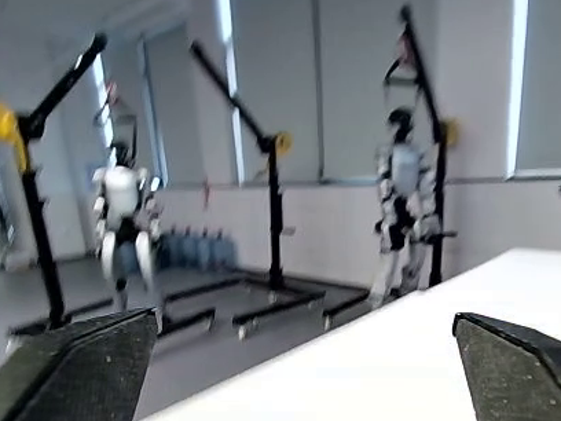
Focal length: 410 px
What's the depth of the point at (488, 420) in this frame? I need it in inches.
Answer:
Somewhere near 2.9 in.
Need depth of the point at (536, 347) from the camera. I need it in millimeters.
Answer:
Maybe 64 mm.
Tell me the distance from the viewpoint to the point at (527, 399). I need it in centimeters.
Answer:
Roughly 6.2 cm from the viewpoint.
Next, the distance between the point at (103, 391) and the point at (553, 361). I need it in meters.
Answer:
approx 0.076 m
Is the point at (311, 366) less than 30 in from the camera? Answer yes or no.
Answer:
Yes.
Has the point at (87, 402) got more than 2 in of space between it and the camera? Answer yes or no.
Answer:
Yes.
